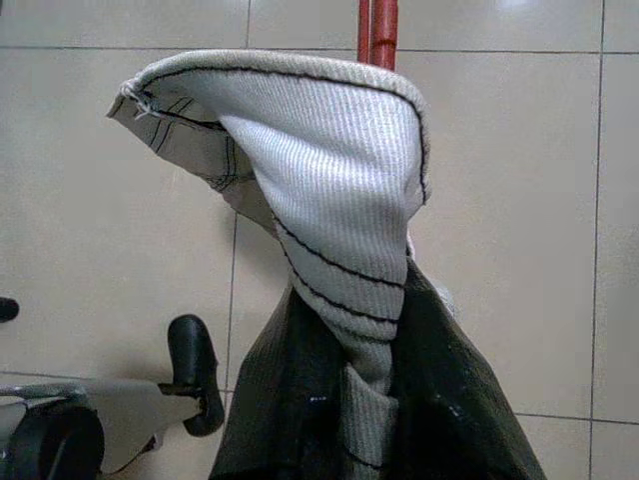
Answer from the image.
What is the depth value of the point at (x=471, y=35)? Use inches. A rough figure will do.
About 26 inches.
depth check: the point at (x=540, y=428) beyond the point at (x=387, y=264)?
Yep.
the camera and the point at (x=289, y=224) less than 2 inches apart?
Nope.
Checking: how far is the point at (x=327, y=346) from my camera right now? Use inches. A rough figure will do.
About 2 inches.
